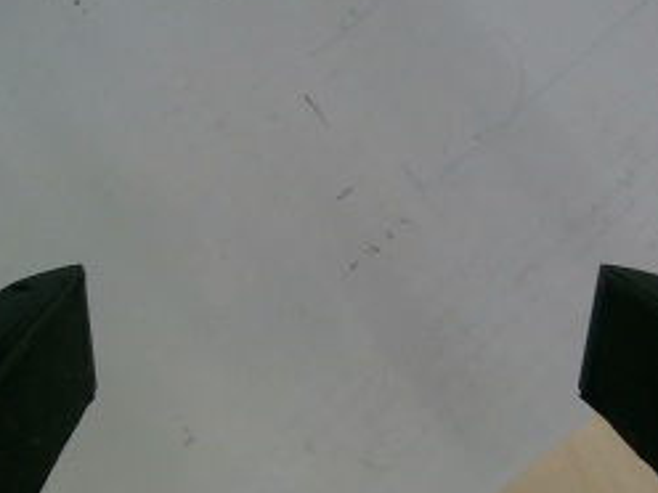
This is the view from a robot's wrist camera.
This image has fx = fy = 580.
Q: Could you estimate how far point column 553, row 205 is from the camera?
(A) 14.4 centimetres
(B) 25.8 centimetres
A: B
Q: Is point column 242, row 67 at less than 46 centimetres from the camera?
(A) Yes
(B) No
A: A
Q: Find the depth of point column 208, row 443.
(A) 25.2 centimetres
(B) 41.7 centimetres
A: A
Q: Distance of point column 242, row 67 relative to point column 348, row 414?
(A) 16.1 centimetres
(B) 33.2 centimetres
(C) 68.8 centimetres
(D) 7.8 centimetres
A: A
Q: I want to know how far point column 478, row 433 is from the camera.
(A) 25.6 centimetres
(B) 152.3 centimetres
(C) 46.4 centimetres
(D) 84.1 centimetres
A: A
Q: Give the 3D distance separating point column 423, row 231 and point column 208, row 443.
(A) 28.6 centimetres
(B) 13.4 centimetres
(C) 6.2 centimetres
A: B
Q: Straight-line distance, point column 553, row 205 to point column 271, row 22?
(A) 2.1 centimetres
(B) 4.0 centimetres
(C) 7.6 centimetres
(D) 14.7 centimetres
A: D
